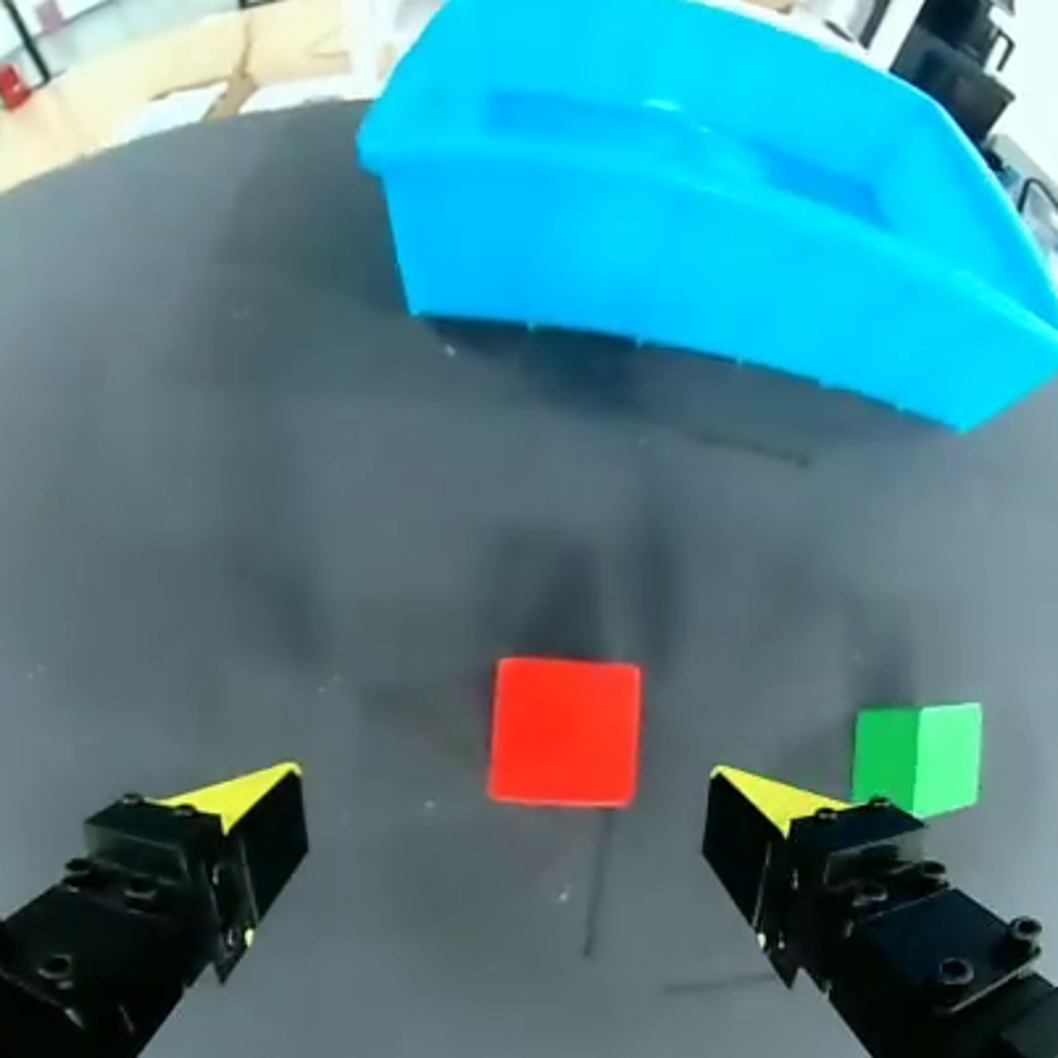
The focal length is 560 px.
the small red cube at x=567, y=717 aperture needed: 3.0 cm
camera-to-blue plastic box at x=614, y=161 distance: 9.5 cm
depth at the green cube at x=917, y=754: 11.0 cm
